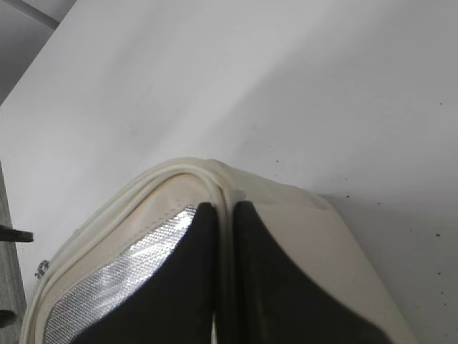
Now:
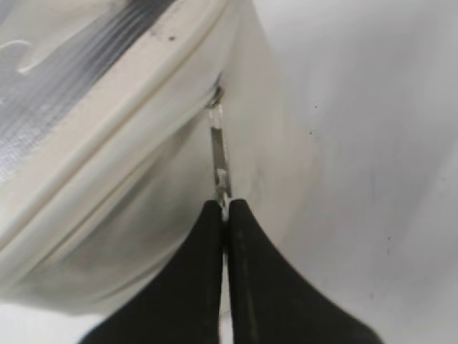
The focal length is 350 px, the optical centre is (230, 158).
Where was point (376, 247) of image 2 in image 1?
out of view
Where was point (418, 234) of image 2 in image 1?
out of view
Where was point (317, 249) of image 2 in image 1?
out of view
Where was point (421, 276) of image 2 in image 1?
out of view
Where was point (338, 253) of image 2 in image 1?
out of view
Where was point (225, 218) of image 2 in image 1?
on the gripper
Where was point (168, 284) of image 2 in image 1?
on the gripper
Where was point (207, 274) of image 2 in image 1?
on the gripper
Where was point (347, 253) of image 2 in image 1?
out of view
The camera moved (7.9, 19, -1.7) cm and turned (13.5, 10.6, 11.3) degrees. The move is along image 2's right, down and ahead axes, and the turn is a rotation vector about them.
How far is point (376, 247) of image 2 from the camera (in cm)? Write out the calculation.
In image 1: out of view, so can't triangulate
Estimated depth ≈ 14.9 cm
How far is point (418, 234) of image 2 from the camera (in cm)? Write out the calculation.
In image 1: out of view, so can't triangulate
Estimated depth ≈ 14.3 cm
